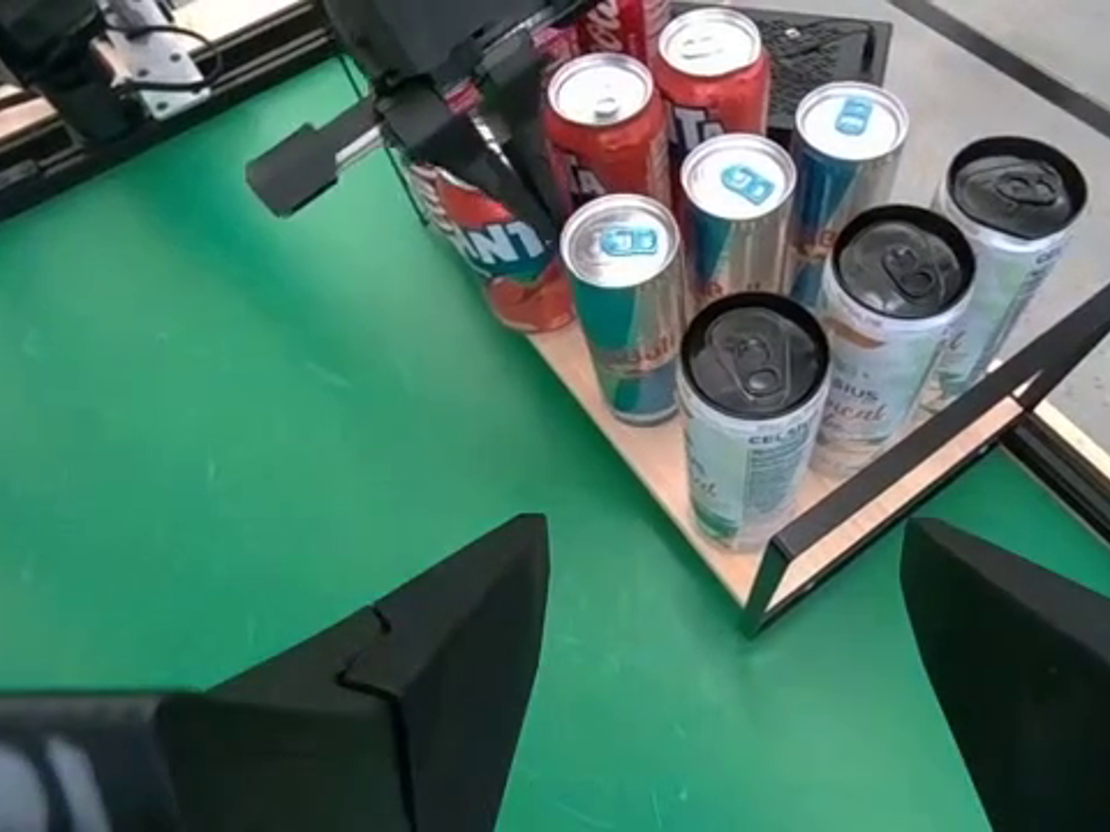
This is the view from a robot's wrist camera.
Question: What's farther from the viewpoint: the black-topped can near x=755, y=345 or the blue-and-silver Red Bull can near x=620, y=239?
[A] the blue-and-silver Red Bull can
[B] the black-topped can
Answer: [A]

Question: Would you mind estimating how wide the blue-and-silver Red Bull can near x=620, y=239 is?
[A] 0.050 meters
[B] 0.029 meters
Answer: [A]

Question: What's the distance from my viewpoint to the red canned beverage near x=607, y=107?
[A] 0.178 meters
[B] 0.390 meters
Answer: [B]

